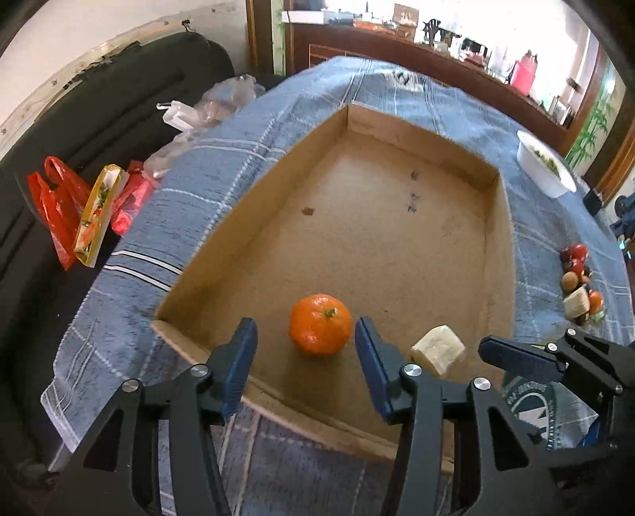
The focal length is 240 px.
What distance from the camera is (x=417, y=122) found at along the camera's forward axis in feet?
1.006

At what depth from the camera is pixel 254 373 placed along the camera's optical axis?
0.140m

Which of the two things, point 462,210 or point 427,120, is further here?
point 427,120

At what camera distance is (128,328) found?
127mm

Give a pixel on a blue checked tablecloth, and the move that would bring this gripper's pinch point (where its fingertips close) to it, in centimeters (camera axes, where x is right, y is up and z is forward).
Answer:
(191, 187), offset (-10.4, 10.1, 6.9)

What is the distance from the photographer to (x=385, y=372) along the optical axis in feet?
0.247

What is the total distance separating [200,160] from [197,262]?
5.37 inches

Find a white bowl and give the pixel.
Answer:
(546,167)

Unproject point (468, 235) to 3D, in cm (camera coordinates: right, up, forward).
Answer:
(15.7, 2.4, 19.7)

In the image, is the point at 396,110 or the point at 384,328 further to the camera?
the point at 396,110

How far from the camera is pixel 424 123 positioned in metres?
0.308

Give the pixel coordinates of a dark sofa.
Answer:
(99, 103)

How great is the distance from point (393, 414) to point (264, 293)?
0.123 meters

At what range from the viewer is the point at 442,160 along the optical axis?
242 millimetres

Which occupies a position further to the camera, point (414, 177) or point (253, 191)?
point (414, 177)

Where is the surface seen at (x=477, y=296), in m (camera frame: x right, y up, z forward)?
(0.143, -0.030, 0.167)

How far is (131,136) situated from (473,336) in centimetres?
102.8

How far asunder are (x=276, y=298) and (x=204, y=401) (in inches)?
4.01

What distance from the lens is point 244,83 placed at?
674 millimetres

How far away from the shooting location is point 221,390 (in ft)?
0.235

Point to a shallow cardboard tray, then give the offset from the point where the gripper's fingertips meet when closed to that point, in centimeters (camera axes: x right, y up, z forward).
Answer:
(254, 222), offset (-3.9, 6.4, 5.3)
